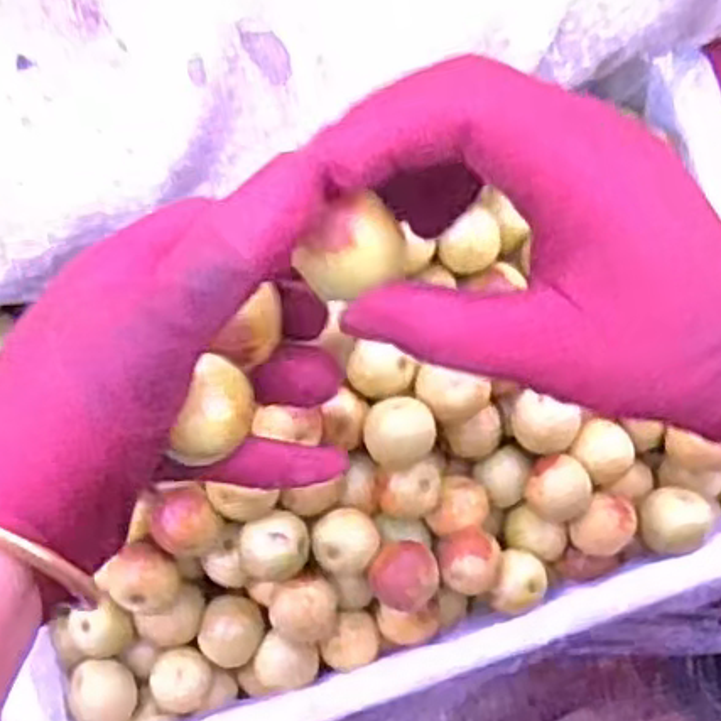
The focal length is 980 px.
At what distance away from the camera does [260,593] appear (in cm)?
45.8

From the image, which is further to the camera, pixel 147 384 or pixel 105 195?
pixel 105 195

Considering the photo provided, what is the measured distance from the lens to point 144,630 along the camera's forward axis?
453 mm

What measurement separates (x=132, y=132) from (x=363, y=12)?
4.10 inches

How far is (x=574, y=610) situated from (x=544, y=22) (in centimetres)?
25.6

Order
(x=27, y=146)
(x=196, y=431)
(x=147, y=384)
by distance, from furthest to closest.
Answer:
1. (x=27, y=146)
2. (x=196, y=431)
3. (x=147, y=384)

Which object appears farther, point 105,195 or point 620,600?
point 620,600

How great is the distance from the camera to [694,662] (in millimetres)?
606

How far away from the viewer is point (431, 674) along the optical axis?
442 mm

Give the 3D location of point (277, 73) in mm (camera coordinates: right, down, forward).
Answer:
(-32, -109, 392)

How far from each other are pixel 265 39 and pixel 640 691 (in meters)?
0.514

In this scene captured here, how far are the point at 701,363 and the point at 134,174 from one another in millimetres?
215

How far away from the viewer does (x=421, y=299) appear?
268mm

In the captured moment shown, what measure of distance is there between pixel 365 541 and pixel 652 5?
0.253 metres

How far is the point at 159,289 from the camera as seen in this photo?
238 millimetres

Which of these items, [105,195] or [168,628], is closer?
[105,195]

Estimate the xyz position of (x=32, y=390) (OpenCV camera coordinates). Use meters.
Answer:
(-0.078, 0.008, 0.233)

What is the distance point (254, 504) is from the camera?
16.93 inches

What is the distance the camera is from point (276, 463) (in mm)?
286

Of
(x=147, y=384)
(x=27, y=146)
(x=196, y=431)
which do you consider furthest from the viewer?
(x=27, y=146)

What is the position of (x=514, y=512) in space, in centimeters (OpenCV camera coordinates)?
(7.4, 7.4, 46.8)

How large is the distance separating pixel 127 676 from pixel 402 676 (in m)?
0.132

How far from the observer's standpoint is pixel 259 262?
0.244m
